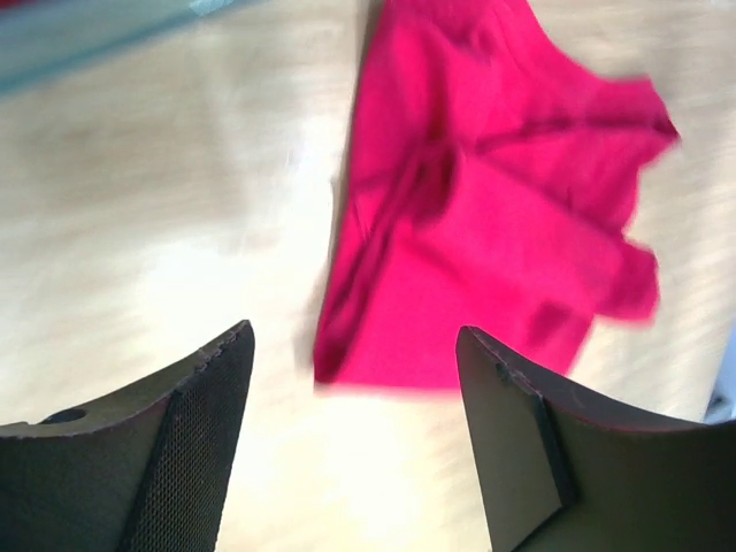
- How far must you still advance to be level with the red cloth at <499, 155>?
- 14.1 cm
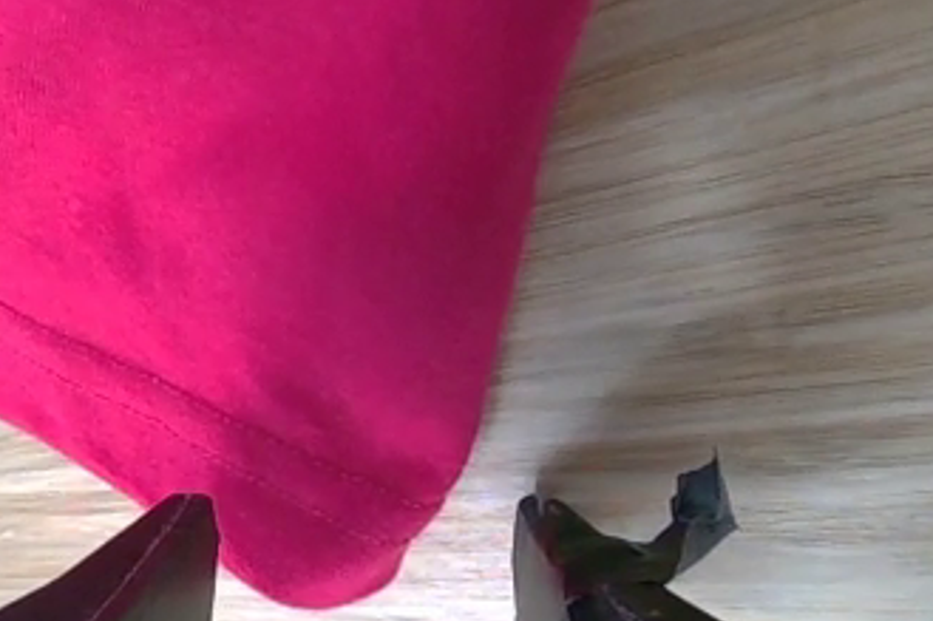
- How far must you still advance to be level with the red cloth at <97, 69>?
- 2.9 cm
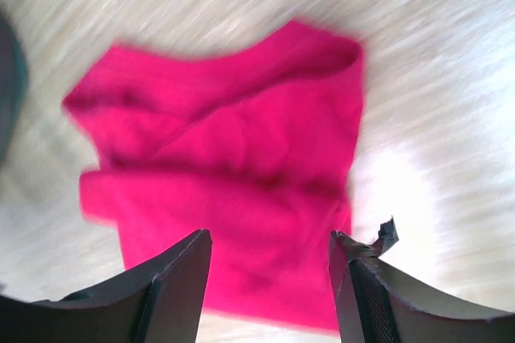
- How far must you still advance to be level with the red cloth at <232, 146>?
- 10.1 cm
